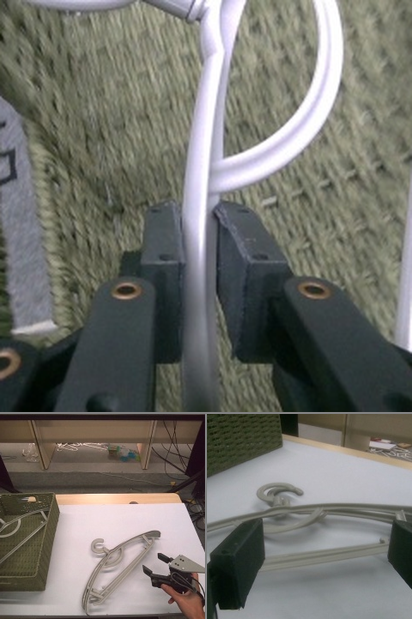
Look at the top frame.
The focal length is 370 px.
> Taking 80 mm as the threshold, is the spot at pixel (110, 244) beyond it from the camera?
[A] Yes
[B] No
A
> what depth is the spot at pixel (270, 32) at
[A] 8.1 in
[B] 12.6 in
A
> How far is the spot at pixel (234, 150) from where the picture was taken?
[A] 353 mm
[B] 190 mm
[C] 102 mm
B
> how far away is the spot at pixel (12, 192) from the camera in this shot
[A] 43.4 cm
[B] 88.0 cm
B
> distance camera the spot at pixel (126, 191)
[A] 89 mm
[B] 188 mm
B
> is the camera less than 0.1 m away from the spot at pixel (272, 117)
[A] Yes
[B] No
B
